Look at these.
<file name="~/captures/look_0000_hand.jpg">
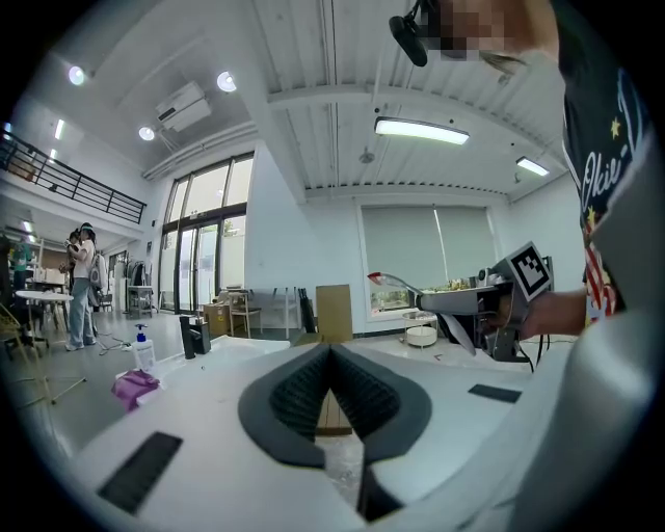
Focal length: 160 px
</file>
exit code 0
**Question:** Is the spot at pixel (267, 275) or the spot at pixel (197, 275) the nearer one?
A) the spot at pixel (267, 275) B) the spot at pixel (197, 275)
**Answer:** A)

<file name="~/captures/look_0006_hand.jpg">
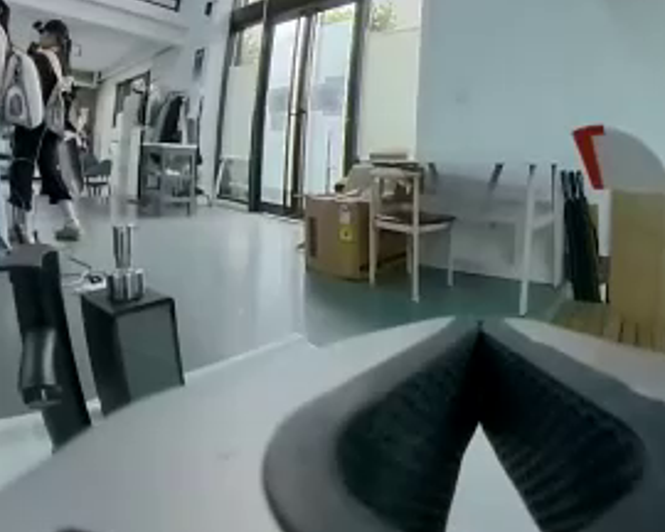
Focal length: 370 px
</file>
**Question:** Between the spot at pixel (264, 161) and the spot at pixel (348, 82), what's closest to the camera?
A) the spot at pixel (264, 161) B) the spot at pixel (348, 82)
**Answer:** B)

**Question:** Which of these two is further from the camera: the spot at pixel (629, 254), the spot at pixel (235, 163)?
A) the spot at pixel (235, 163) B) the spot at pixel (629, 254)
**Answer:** A)

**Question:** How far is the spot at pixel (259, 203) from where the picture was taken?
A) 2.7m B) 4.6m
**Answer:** B)

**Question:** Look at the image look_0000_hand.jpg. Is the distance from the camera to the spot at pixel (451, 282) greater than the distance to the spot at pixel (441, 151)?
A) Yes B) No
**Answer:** A)

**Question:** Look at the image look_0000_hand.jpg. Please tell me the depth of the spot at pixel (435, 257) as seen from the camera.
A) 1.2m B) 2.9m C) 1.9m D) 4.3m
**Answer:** B)

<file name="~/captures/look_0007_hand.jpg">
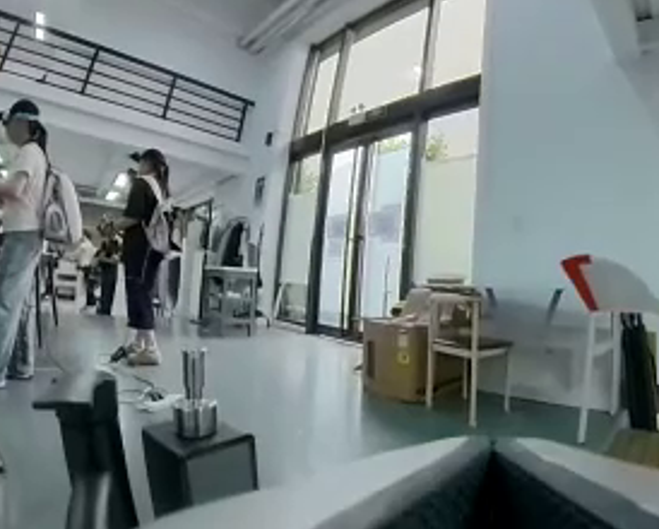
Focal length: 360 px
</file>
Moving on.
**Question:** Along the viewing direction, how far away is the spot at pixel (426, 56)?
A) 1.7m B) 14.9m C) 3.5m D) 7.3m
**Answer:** C)

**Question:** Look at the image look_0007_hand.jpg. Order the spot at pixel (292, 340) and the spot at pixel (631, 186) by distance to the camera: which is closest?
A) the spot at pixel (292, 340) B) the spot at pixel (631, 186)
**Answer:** B)

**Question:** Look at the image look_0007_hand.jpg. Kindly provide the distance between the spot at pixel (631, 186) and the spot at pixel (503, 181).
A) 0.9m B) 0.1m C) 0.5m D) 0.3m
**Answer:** A)

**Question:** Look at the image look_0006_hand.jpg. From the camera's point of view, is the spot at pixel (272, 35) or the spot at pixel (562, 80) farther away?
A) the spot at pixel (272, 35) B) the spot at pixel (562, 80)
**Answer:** A)

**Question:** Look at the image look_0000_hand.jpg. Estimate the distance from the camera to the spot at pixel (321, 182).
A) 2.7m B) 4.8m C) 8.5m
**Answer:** A)

